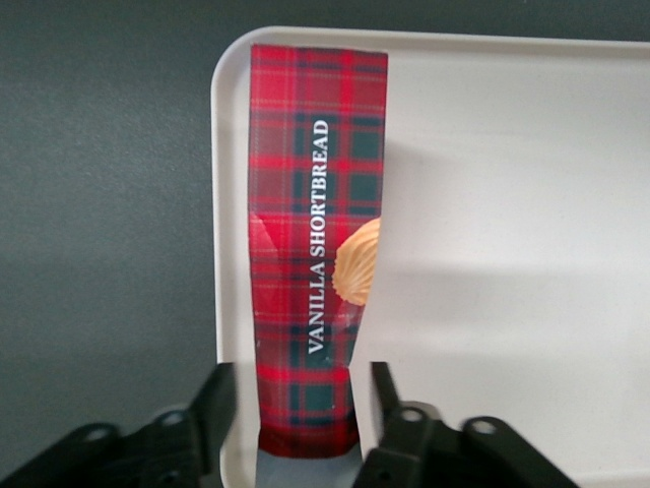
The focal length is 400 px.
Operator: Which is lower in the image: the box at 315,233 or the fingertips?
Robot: the fingertips
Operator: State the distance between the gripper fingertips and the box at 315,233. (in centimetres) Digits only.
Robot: 7.6
